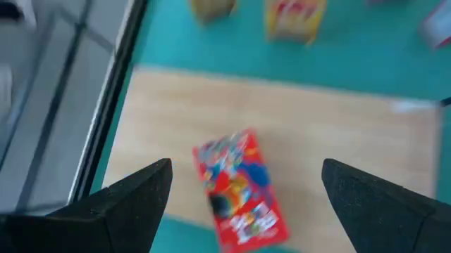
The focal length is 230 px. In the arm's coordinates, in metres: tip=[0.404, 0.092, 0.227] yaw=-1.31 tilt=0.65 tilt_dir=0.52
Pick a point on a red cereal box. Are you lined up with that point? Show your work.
Red cereal box: at (249, 222)
Spot straight below the gripper: (263, 182)
Error right in the picture ~ -0.017 m
Error up in the picture ~ -0.041 m
Picture right, in the arm's axes = (cos(yaw), sin(yaw)) = (cos(-1.31), sin(-1.31)) = (0.258, -0.966)
Picture up, in the arm's axes = (-sin(yaw), cos(yaw)) = (0.966, 0.258)
Move = error right * picture right + error up * picture up = -0.017 * (0.258, -0.966) + (-0.041) * (0.966, 0.258) = (-0.044, 0.006) m
Goal = tip + move = (0.404, 0.092) + (-0.044, 0.006) = (0.360, 0.098) m
Length of the move = sqrt((-0.044)**2 + 0.006**2) = 0.044 m
Lined up (within 0.02 m)? 0.044 >= 0.02, so no
